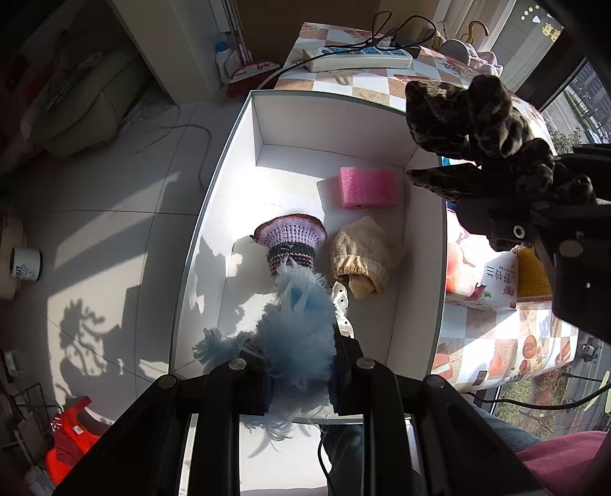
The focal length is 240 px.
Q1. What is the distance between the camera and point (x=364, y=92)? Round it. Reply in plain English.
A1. 32 cm, roughly.

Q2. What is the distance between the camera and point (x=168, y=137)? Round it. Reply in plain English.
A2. 95 cm, roughly.

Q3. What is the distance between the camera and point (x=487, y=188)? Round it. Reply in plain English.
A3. 8 cm, roughly.

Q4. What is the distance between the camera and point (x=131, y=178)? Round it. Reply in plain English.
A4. 93 cm, roughly.

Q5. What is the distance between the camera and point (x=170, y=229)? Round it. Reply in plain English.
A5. 87 cm, roughly.

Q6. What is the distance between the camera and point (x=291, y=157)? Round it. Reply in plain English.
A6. 29 cm, roughly.

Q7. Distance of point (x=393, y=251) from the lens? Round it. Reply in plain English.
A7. Approximately 23 cm.

